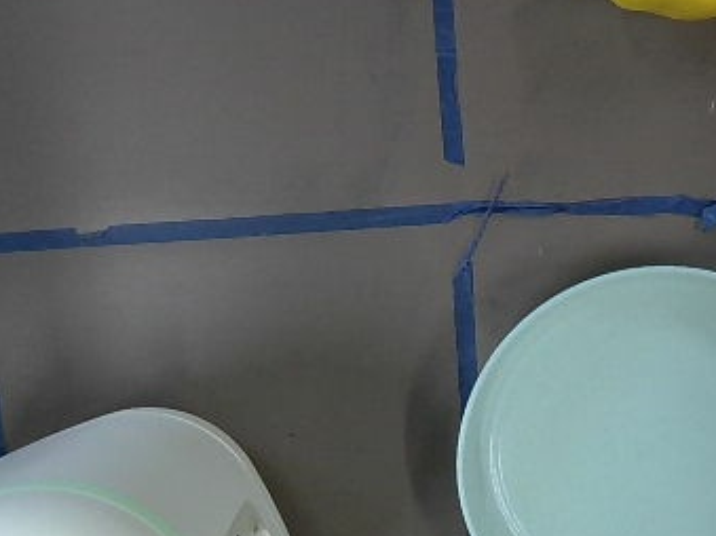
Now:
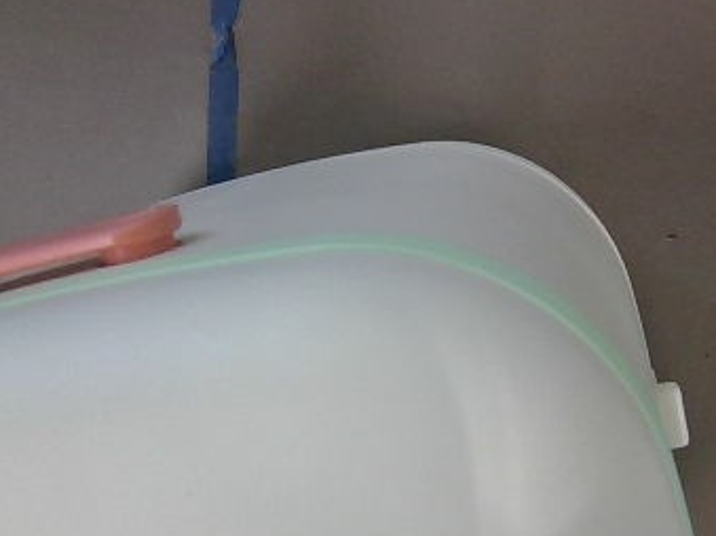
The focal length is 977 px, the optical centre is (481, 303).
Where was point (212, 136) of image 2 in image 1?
out of view
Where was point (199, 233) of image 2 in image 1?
out of view
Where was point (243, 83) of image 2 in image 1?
[2, 396]
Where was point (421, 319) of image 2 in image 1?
[36, 521]
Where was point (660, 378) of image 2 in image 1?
[311, 528]
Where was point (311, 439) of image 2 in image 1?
out of view
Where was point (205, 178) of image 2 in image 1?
out of view
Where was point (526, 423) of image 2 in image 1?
out of view
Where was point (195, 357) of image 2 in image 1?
out of view
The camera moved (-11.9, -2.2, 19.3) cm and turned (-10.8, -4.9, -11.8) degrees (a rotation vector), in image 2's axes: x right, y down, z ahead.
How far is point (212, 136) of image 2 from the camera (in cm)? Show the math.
Match in image 1: out of view, so can't triangulate
Depth ~ 32.7 cm
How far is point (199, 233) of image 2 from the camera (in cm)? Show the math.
Match in image 1: out of view, so can't triangulate
Depth ~ 19.7 cm
